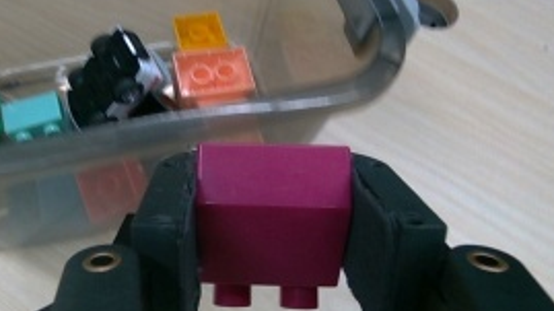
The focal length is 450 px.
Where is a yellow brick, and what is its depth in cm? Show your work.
Position in the image: (198, 29)
Endpoints: (173, 35), (222, 28)
Apparent size = √((222 - 173)² + (35 - 28)²) = 49 px
Physical size ≈ 3.4 cm
Depth = focal length · physical size / apparent size = 450 · 3.4 / 49 = 31.2 cm
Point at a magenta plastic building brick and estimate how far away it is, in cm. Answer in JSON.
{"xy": [272, 211], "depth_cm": 9.3}
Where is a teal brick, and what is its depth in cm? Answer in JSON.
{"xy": [36, 116], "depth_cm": 25.0}
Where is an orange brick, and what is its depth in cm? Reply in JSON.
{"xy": [213, 73], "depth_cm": 29.1}
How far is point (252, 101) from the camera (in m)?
0.155
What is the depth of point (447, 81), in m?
0.334
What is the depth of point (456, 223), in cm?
28.2
